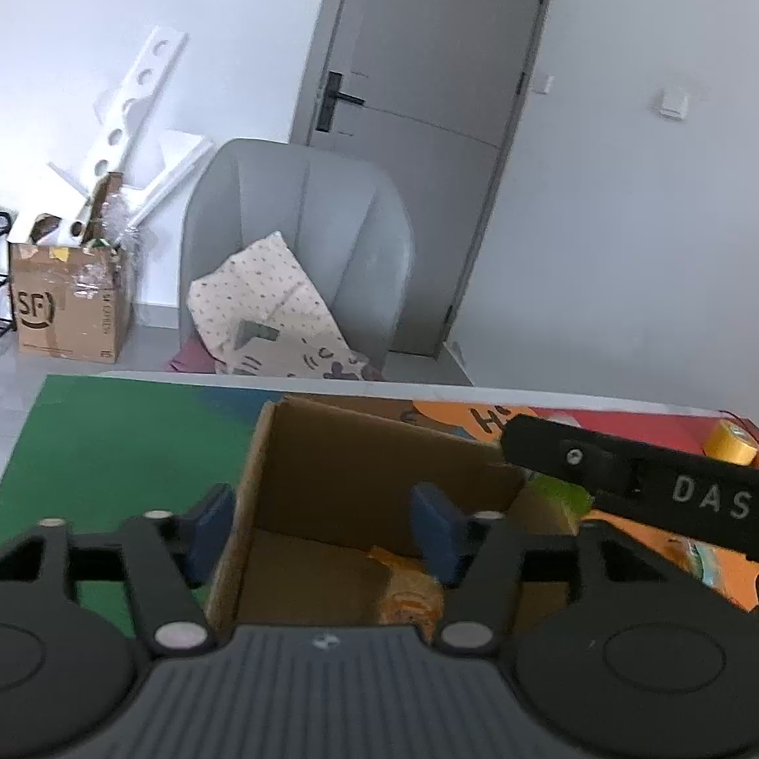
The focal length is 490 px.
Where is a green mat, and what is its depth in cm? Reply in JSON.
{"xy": [120, 450], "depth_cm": 33.2}
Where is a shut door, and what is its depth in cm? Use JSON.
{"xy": [414, 123], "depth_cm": 166.3}
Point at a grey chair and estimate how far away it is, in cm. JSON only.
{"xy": [297, 234], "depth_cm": 98.9}
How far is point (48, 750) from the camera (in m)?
0.034
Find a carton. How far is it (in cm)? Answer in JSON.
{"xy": [67, 305], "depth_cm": 147.5}
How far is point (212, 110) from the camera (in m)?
1.510
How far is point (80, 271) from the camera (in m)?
1.421
